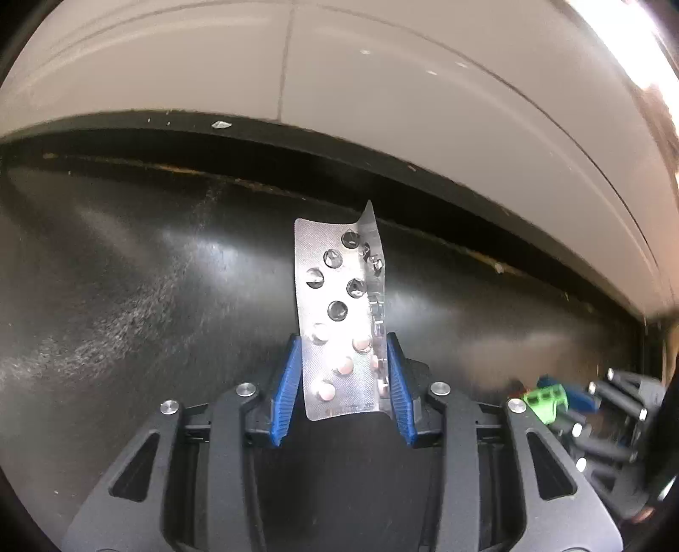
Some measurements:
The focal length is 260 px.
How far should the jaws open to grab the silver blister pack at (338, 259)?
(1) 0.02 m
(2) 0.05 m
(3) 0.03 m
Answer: 2
